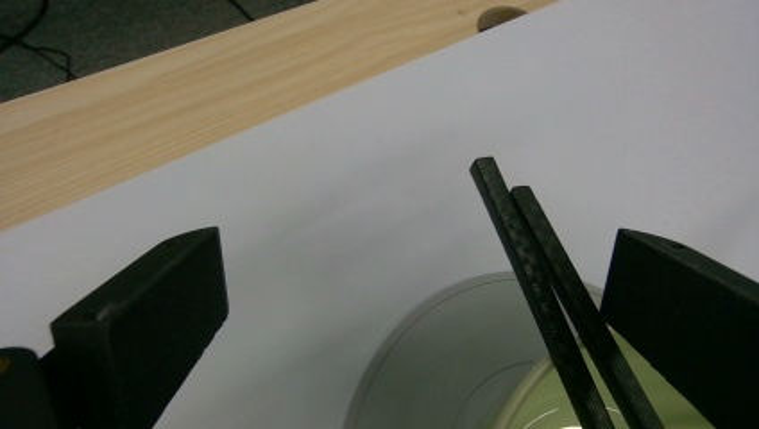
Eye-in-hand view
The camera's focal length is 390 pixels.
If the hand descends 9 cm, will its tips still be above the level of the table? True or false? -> False
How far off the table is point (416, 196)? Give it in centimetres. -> Approximately 0.0 cm
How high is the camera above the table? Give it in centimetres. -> Approximately 16.9 cm
